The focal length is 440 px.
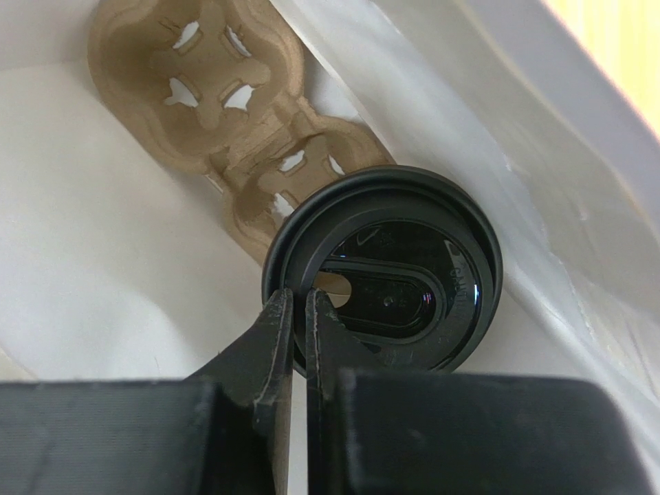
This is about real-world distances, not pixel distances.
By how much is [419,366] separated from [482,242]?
0.048 m

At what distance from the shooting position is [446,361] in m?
0.157

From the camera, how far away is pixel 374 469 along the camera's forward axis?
0.030 metres

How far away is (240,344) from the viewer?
9.2cm

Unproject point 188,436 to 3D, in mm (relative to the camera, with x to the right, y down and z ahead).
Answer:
(-10, 14, 31)

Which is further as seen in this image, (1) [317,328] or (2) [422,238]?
(2) [422,238]

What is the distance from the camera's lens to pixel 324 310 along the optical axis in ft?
0.383

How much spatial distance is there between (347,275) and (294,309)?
0.027 metres

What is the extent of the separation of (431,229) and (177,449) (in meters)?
0.127

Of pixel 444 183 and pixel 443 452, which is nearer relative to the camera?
pixel 443 452

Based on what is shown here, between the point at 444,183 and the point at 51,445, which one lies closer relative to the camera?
the point at 51,445

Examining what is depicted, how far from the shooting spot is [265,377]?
0.076 metres

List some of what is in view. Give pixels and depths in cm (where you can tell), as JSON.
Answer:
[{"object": "brown pulp cup carrier", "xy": [214, 93]}, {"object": "takeout coffee", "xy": [400, 269], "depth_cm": 15.0}, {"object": "bag", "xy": [18, 207]}]

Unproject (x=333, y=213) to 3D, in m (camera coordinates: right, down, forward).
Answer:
(0.001, -0.011, 0.148)

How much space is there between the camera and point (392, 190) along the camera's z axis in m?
0.148

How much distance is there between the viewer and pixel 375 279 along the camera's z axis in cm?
15.3

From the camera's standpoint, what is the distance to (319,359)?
0.085 meters

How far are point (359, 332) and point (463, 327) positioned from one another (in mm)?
35
